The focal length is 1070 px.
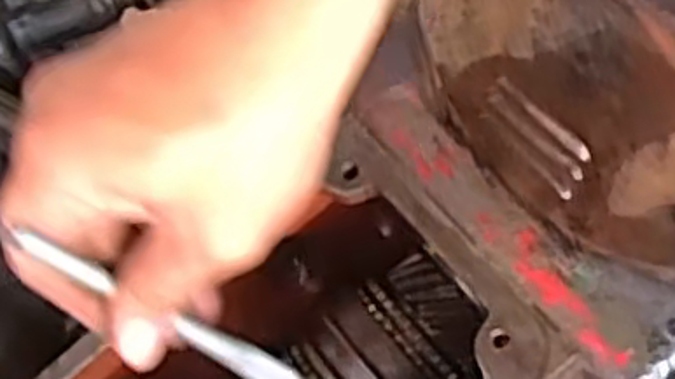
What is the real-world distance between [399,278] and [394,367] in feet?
0.139

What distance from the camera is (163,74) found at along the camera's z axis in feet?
1.062

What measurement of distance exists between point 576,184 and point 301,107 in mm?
121

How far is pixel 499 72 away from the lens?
1.332 feet

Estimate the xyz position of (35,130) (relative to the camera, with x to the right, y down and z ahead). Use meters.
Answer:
(-0.090, -0.018, 0.326)

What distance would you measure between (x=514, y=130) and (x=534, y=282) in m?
0.059

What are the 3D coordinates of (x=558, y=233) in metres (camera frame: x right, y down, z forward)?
(0.085, 0.017, 0.407)

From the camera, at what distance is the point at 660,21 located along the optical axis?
13.62 inches

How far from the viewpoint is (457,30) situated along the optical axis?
1.369 ft

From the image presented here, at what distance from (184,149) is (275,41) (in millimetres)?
42

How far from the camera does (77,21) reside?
69.9 centimetres

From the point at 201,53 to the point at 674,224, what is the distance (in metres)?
0.170

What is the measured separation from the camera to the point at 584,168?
38.8 centimetres

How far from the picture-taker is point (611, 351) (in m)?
0.393

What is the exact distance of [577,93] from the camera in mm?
381

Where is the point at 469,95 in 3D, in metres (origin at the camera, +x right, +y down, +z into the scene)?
(0.052, -0.037, 0.420)

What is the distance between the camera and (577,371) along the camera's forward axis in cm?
39.7
